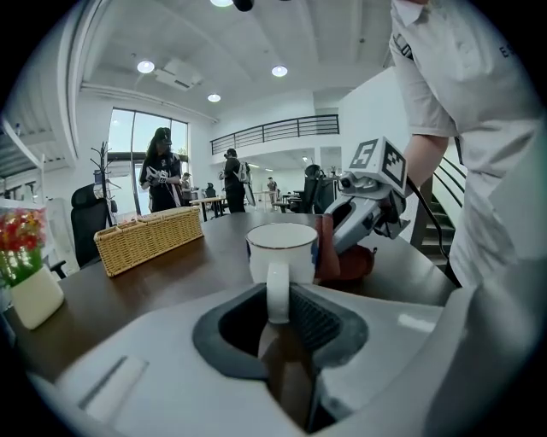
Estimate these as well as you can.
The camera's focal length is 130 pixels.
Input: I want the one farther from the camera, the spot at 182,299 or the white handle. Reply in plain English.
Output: Of the spot at 182,299 and the white handle, the one sitting further away is the spot at 182,299.
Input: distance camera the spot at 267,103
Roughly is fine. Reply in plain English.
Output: The spot at 267,103 has a depth from the camera of 14 feet.
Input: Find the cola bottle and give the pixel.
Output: I don't see a cola bottle.
